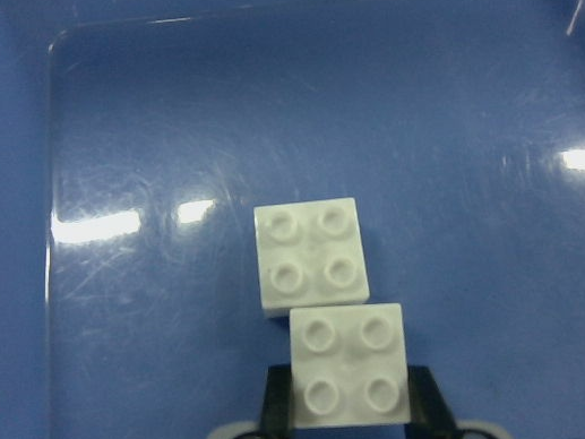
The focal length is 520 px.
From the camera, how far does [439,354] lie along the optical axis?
16.6 cm

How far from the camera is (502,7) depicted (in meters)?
0.209

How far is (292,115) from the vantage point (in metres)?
0.193

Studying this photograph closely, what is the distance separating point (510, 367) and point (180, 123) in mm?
140

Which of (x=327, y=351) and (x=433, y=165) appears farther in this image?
(x=433, y=165)

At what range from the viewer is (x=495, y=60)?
20.1cm

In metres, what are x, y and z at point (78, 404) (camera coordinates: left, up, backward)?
(0.065, -0.056, -0.163)

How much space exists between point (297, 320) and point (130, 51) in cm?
12.6

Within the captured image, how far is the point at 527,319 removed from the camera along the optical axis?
16.9cm

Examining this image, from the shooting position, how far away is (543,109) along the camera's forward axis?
0.194 m

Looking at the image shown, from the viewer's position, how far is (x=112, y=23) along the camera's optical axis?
0.206m

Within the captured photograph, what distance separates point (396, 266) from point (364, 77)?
7.4 cm

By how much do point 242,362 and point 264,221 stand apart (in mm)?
45

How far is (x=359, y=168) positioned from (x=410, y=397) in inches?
3.23

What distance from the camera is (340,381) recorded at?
0.142 metres

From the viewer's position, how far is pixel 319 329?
0.478ft

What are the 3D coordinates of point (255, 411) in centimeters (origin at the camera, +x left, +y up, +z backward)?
(1.1, -5.8, -16.1)

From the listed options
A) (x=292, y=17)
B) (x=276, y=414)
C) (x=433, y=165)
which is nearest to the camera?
(x=276, y=414)

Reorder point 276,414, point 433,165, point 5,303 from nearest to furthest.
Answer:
point 276,414
point 5,303
point 433,165

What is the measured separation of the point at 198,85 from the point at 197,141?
24 mm

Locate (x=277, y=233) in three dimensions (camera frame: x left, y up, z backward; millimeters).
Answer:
(4, -4, -158)

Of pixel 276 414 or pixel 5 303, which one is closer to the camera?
pixel 276 414

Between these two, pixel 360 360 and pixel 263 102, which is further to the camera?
pixel 263 102
